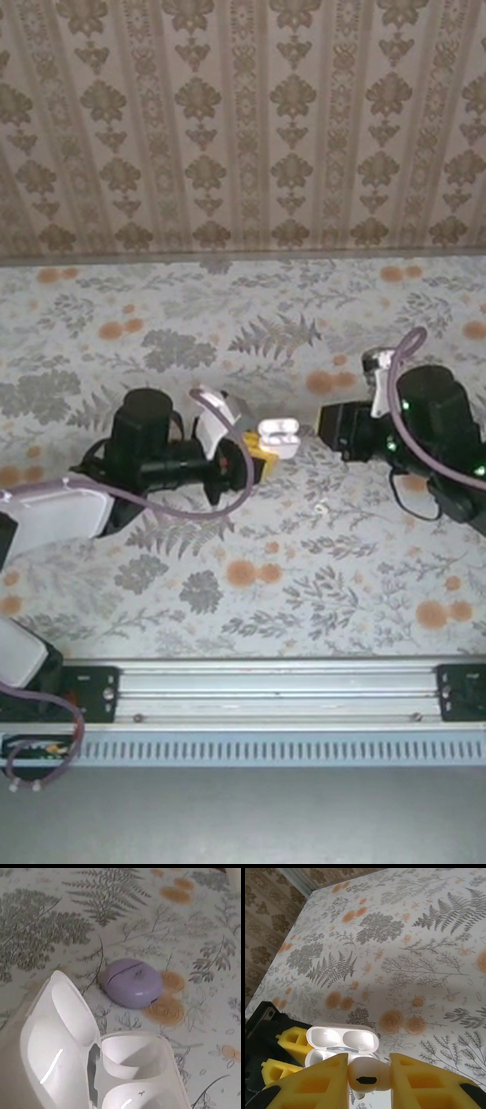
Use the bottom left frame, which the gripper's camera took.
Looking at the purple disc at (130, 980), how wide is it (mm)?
Around 48 mm, I'd say.

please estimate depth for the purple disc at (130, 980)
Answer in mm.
Looks like 315 mm.

